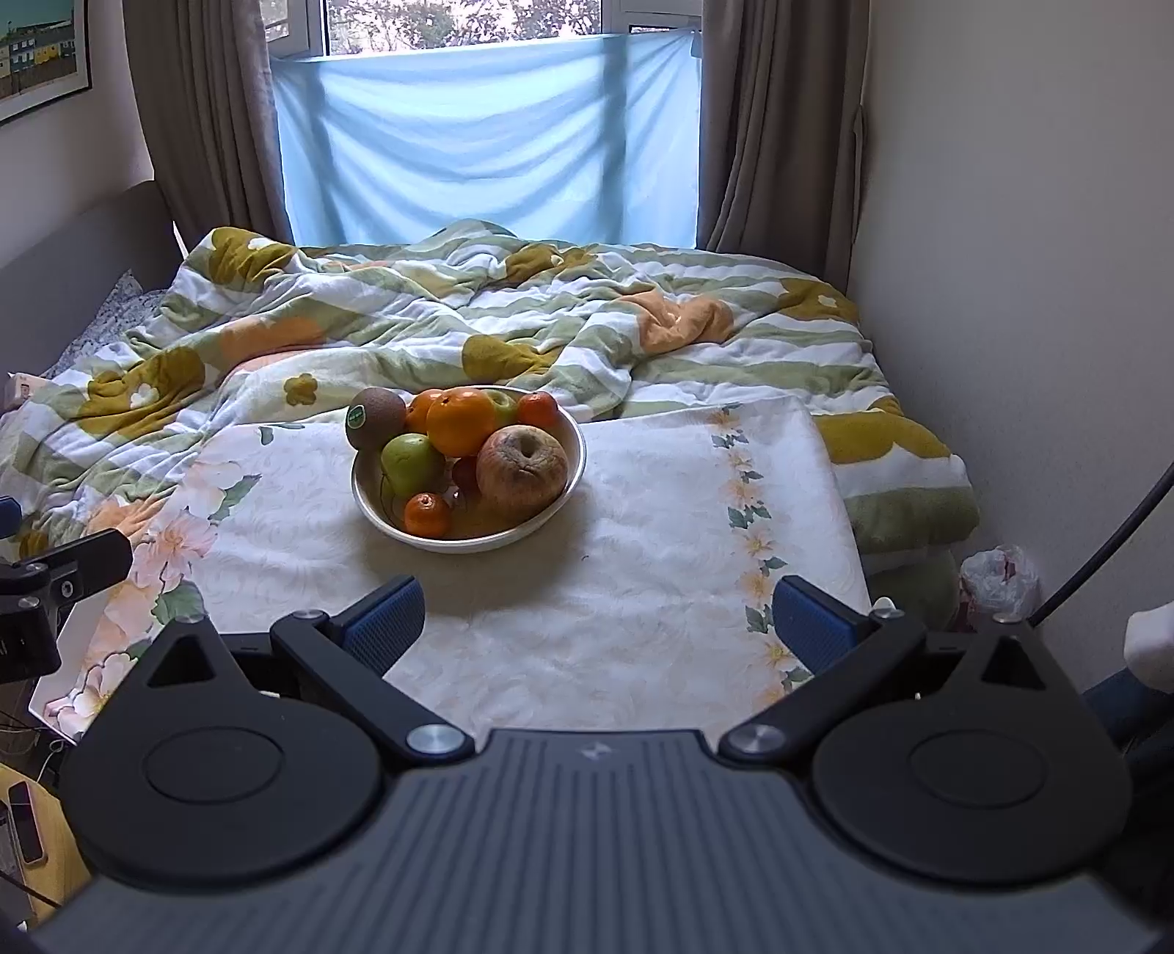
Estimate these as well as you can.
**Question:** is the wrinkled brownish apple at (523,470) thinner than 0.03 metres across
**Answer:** no

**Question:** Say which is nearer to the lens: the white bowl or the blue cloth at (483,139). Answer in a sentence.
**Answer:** The white bowl is nearer.

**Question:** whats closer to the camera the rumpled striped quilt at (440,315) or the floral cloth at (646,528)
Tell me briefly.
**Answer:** Closer: the floral cloth

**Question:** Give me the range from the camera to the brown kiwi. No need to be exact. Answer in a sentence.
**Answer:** That's 0.42 metres.

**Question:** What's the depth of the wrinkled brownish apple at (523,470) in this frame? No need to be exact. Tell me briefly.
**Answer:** Roughly 0.39 metres from the viewpoint.

